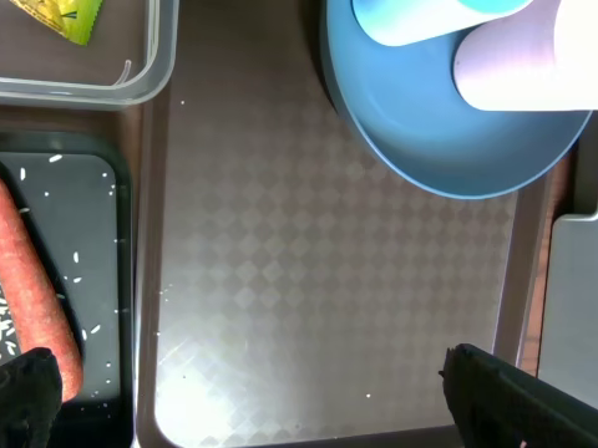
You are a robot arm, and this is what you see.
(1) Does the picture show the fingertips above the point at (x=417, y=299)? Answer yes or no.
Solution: No.
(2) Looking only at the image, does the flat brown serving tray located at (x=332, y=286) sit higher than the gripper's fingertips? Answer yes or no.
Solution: Yes.
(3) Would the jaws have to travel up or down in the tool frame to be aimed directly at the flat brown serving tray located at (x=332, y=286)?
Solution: down
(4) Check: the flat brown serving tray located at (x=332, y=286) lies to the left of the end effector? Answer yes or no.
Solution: No.
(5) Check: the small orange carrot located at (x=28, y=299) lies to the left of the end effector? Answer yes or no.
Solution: Yes.
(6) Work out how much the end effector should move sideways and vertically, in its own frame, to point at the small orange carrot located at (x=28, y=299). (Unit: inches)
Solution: left 4.6 / down 2.3
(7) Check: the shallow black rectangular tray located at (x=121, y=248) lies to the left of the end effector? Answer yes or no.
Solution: Yes.
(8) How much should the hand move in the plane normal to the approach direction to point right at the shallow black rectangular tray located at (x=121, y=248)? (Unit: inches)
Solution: left 3.0 / down 1.9
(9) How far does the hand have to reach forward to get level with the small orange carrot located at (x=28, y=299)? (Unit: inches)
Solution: 4.1
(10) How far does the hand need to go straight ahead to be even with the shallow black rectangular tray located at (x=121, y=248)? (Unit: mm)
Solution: 142
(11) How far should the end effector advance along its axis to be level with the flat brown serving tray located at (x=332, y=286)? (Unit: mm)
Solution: 165
